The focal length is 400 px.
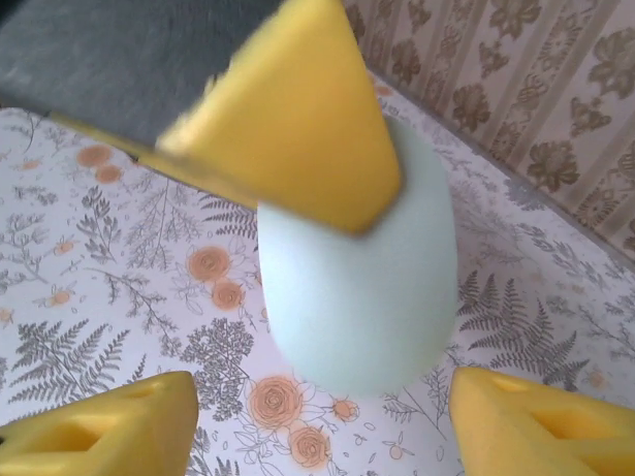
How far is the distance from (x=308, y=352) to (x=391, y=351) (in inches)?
0.66

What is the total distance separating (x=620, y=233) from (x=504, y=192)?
0.138 meters

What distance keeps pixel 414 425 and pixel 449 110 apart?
46.9 centimetres

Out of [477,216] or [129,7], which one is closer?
[129,7]

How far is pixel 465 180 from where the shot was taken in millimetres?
504

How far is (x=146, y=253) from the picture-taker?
0.393 meters

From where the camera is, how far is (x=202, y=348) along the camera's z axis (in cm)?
33.8

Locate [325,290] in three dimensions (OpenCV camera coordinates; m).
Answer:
(0.002, 0.010, 0.078)

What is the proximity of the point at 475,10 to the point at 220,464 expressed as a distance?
0.577 metres

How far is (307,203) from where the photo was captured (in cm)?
6.6

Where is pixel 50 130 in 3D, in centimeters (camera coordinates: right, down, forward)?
(-33.3, -13.4, 49.6)

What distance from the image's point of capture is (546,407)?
0.233ft

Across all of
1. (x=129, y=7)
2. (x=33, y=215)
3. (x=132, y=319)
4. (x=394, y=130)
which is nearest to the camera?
(x=129, y=7)

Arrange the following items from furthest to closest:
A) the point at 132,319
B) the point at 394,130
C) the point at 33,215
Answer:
1. the point at 33,215
2. the point at 132,319
3. the point at 394,130

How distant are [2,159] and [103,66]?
0.524 metres

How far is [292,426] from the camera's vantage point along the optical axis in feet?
1.001

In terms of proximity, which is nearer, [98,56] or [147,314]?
[98,56]

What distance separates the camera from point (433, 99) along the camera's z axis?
2.061 ft

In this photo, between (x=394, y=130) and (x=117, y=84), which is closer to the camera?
(x=117, y=84)

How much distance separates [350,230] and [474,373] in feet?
0.136

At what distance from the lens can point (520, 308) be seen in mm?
390

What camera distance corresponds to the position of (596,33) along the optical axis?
0.412m

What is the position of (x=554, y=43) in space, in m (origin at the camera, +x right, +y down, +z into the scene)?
(0.269, -0.220, 0.449)
